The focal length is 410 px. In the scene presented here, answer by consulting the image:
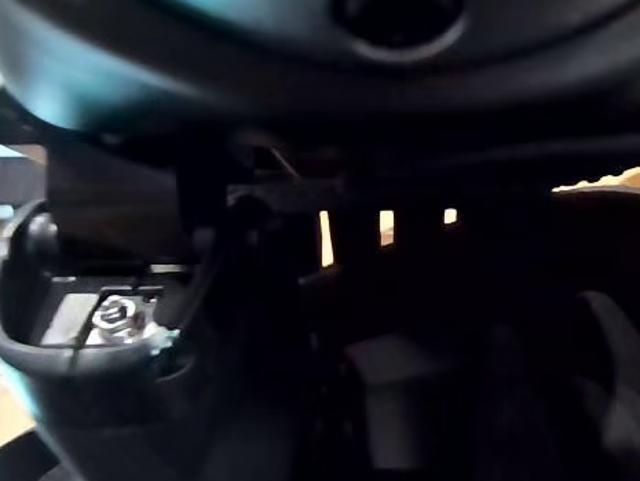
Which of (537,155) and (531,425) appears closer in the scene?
(537,155)

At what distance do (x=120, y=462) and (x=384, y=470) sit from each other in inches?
2.78

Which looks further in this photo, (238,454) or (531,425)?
(531,425)

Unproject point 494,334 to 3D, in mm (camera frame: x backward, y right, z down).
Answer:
(-117, 52, 28)

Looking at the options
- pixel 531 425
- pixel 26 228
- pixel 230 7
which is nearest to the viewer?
pixel 230 7

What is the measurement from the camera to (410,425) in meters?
0.110

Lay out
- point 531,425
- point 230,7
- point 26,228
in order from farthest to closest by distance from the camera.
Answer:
point 531,425
point 26,228
point 230,7

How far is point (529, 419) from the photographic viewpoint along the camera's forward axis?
102 millimetres

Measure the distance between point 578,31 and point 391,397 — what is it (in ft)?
0.314

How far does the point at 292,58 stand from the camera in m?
0.052

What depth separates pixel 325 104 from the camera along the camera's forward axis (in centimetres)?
5.4

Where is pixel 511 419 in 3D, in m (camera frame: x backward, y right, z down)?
(-0.103, 0.051, 0.048)

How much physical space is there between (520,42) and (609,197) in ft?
0.271

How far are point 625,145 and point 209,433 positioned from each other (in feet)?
0.254

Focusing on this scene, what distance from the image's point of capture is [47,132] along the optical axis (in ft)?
0.219

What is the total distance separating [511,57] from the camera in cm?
4.8

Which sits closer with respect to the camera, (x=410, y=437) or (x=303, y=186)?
(x=303, y=186)

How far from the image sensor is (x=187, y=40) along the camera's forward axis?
2.01 inches

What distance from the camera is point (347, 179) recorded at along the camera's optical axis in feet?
0.228

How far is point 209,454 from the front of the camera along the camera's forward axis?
68mm

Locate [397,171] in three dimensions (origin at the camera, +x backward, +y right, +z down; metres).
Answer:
(-0.064, 0.012, -0.010)

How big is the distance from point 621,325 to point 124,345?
0.405ft

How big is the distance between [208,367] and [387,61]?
0.158 feet
